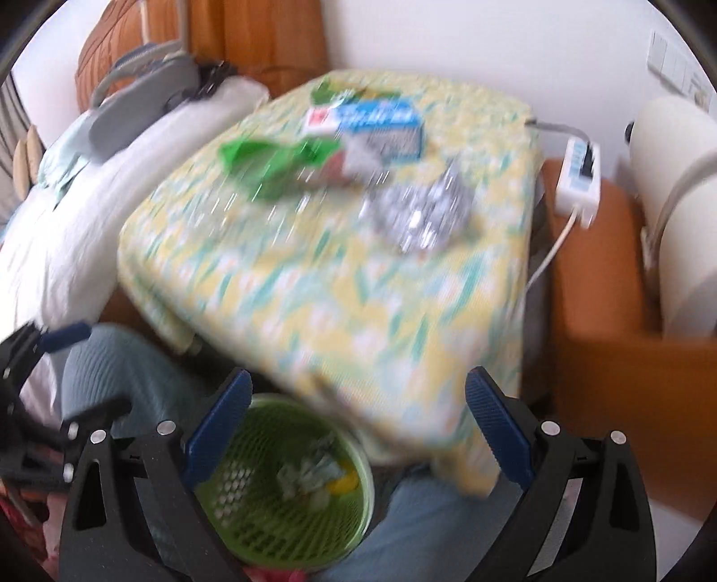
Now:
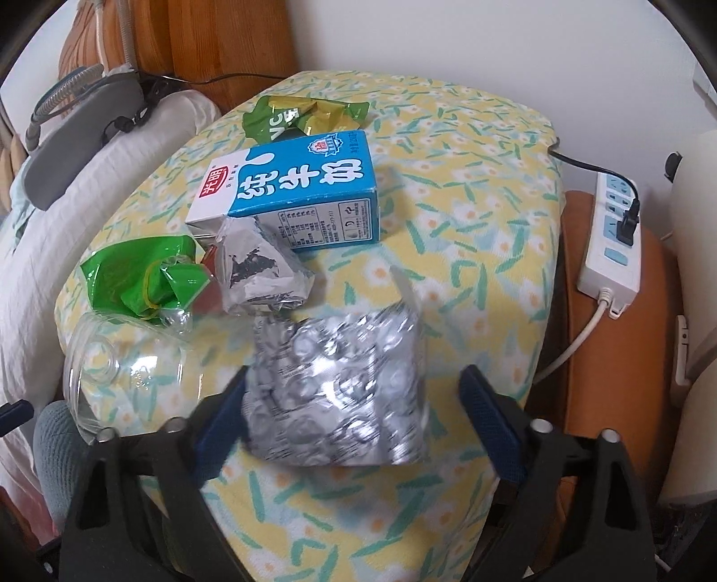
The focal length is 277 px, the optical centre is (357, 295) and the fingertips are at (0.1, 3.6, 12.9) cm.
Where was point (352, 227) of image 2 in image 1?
[408, 145]
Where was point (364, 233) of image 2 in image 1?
[414, 149]
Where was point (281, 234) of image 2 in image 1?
[366, 146]
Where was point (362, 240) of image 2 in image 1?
[412, 154]
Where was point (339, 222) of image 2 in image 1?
[401, 141]
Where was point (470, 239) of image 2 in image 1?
[475, 161]
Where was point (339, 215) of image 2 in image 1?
[402, 136]
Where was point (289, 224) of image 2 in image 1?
[373, 140]
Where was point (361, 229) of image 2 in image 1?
[413, 147]
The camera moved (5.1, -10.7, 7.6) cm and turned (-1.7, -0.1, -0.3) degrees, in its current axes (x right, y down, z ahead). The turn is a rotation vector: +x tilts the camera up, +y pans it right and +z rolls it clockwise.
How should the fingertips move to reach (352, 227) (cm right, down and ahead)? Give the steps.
Match in image 1: (408, 145)
Lens distortion: too large to triangulate
Depth: about 14.4 cm
Right of the camera = (x - centre x) * depth / focal length = (352 - 357) * 14.4 / 277 = -0.3 cm
Down from the camera = (y - centre y) * depth / focal length = (227 - 295) * 14.4 / 277 = -3.5 cm
Offset = (right, down, depth) - fingertips = (-0.3, -3.5, 14.4) - (0.1, 3.6, 12.9) = (-0.4, -7.1, 1.5) cm
Between the fingers? no
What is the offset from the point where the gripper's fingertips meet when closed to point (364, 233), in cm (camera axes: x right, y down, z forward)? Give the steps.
Match in image 1: (414, 149)
Lens distortion: too large to triangulate
Depth: about 14.9 cm
Right of the camera = (x - centre x) * depth / focal length = (364 - 357) * 14.9 / 277 = 0.4 cm
Down from the camera = (y - centre y) * depth / focal length = (233 - 295) * 14.9 / 277 = -3.3 cm
Offset = (right, down, depth) - fingertips = (0.4, -3.3, 14.9) - (0.1, 3.6, 12.9) = (0.3, -6.9, 2.0) cm
Between the fingers? no
